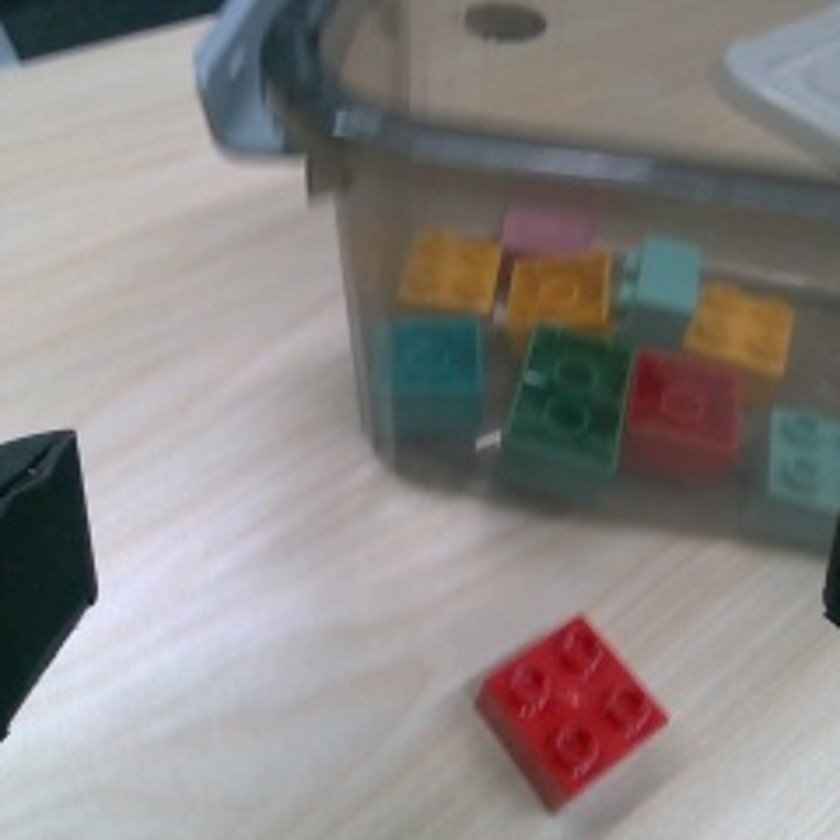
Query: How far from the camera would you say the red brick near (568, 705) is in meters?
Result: 0.178
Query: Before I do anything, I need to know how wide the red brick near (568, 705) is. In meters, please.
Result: 0.034
